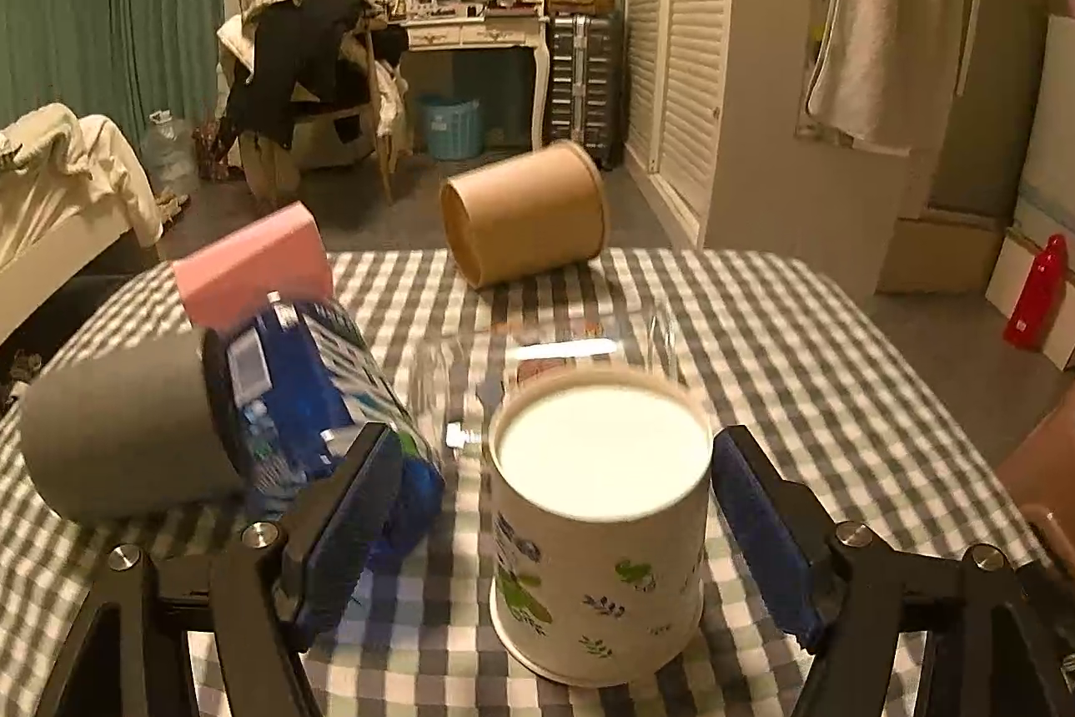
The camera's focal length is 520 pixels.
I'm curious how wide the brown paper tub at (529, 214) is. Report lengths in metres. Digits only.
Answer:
0.073
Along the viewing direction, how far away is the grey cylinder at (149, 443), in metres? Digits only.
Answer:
0.138
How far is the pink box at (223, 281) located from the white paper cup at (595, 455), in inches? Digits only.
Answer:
9.8
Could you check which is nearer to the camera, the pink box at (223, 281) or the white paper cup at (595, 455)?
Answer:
white paper cup
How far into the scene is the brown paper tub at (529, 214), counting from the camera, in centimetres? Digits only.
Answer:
30.7
